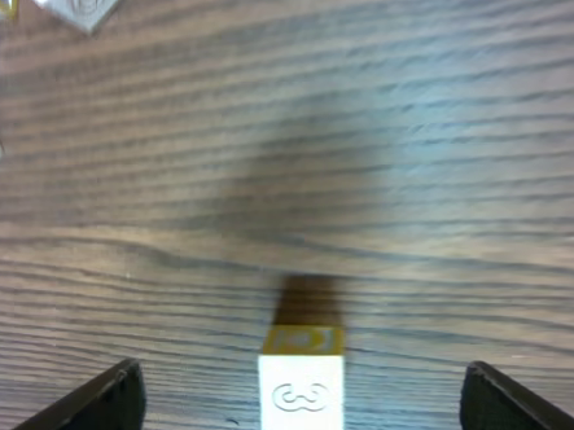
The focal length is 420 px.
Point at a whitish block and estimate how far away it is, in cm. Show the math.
Location: (302, 352)
Endpoints: (259, 380), (342, 380)
Size in the image = 342 - 259 = 83 px
Actual size ≈ 2.9 cm
Distance = focal length × actual size / size in the image = 420 × 2.9 / 83 = 14.7 cm
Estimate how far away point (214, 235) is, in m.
0.172
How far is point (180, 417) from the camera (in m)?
0.184
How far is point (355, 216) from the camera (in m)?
0.166
